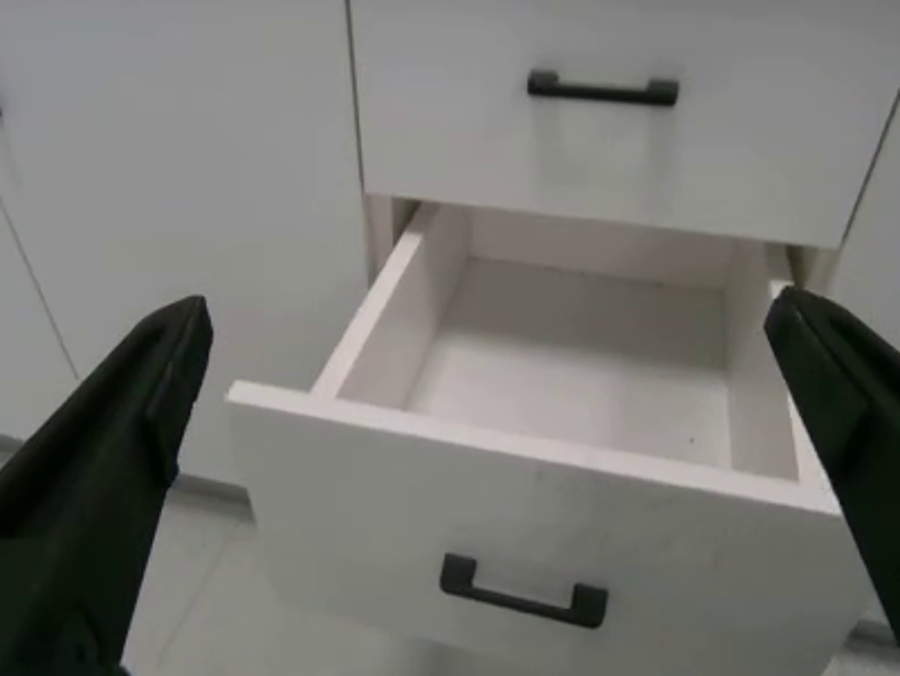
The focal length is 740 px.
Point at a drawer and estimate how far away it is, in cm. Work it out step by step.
Location: (782, 28)
Edge pixels: (360, 97), (894, 97)
Span in pixels = 894 − 360 = 534 px
Physical span ≈ 36.8 cm
Depth = focal length × physical span / span in pixels = 740 × 36.8 / 534 = 51.0 cm
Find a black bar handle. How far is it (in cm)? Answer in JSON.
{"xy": [586, 609], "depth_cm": 44.1}
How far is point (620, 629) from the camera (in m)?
0.464
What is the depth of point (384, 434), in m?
0.407
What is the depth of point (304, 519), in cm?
46.4
